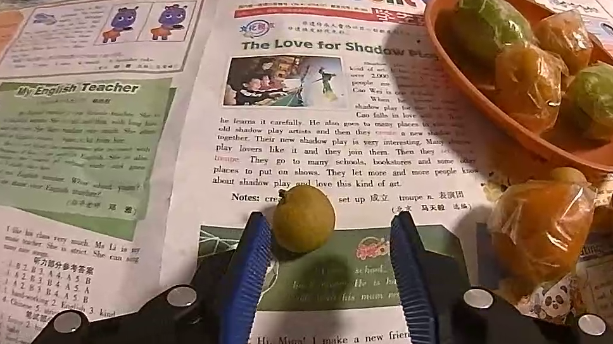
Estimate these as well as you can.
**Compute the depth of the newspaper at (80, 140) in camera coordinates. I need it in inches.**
6.2 in

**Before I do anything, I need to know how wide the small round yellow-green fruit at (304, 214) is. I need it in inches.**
0.8 in

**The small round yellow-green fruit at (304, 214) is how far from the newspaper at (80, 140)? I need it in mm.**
116 mm

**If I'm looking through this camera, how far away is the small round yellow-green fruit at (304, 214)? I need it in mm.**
129 mm

